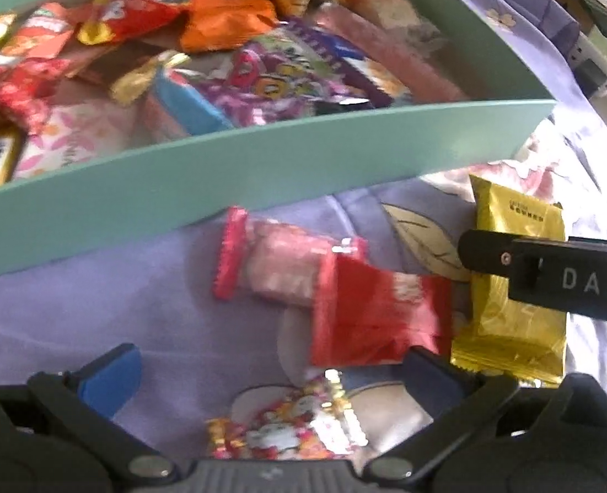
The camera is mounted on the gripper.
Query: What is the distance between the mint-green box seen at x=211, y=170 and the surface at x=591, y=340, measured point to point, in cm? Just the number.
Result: 23.2
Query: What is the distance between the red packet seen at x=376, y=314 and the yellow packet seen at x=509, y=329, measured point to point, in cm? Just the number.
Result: 6.6
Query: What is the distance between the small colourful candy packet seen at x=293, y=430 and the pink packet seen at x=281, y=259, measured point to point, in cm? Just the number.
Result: 7.1
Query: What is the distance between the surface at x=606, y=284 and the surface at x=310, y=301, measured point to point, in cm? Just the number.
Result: 11.7
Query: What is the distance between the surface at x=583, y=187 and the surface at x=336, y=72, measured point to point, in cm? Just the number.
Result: 20.9
